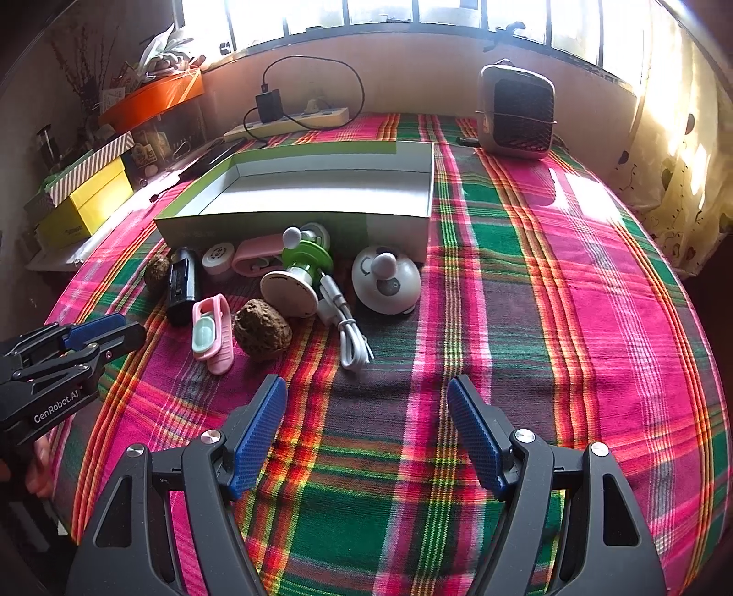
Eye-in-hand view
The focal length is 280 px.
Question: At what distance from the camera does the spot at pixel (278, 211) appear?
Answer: 17.2 cm

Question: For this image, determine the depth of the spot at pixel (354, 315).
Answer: 15.9 cm

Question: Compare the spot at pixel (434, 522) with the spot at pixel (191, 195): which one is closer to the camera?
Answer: the spot at pixel (434, 522)

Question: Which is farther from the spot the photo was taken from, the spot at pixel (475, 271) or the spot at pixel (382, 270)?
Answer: the spot at pixel (475, 271)

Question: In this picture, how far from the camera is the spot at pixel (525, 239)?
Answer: 19.4 cm

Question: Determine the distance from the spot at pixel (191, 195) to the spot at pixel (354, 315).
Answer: 23.1 cm

